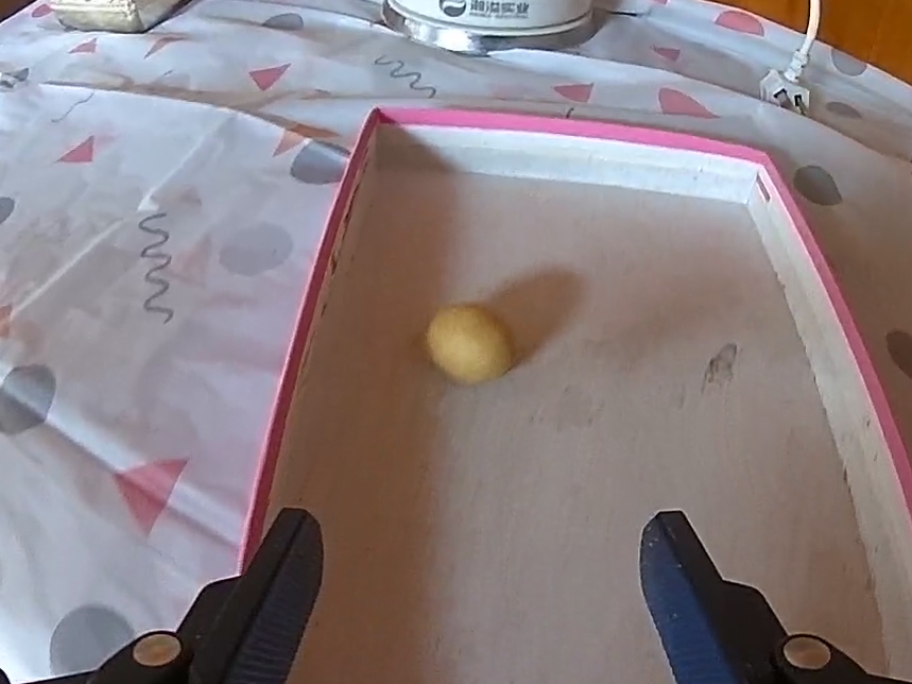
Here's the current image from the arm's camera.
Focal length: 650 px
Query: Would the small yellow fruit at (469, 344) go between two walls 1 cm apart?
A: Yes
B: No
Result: B
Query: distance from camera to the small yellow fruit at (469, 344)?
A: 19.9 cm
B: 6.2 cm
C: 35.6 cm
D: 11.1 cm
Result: A
